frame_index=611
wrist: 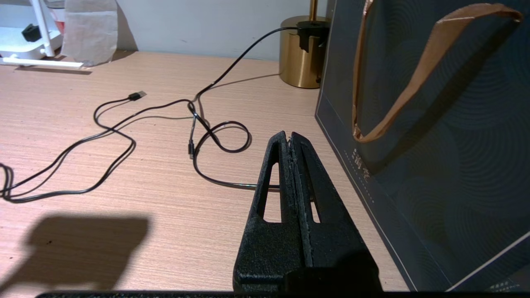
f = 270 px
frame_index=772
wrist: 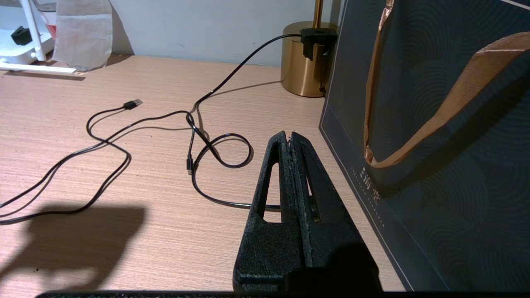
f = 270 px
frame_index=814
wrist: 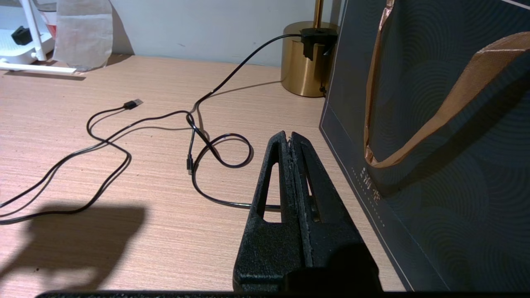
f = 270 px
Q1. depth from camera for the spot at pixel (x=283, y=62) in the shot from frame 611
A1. 546 mm, roughly.

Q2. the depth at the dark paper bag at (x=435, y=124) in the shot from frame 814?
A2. I'd say 165 mm.

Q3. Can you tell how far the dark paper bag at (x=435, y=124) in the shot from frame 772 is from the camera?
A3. Approximately 164 mm.

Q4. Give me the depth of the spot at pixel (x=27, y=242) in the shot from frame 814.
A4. Close to 302 mm.

